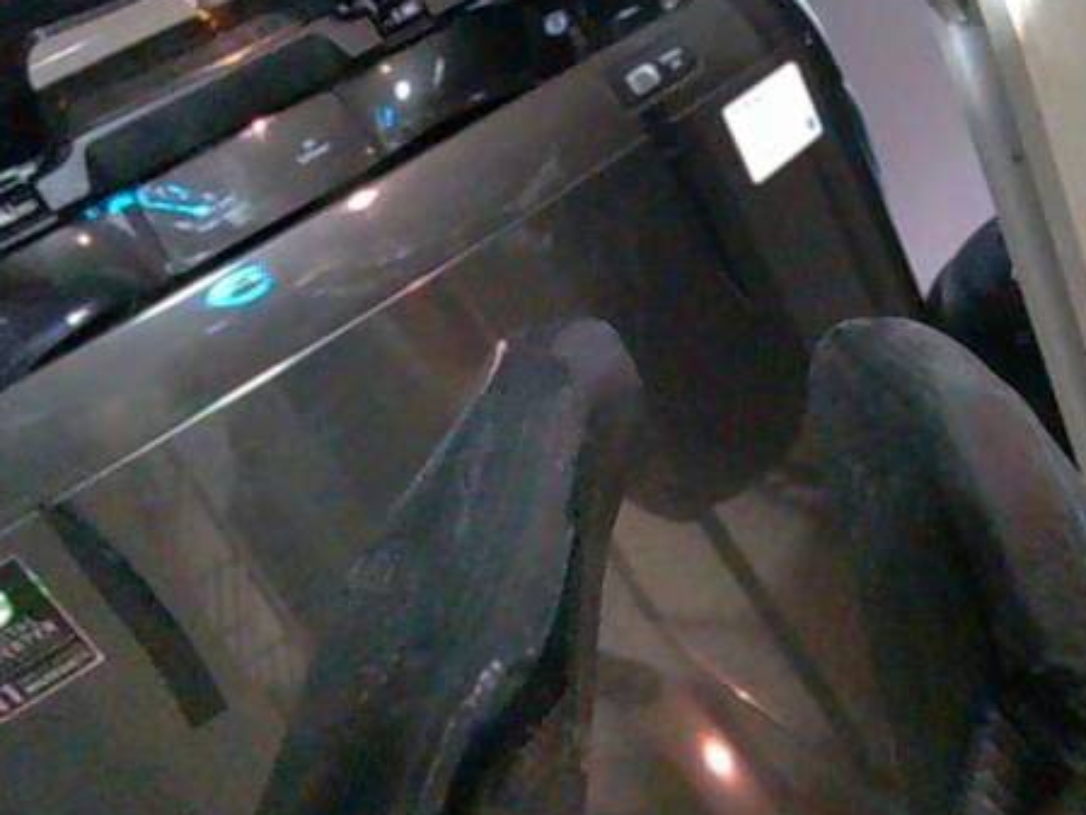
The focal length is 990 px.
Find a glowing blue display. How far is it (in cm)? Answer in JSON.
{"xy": [247, 284], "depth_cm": 41.2}
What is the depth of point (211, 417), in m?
0.399
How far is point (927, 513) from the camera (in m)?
0.071
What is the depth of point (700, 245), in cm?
51.9
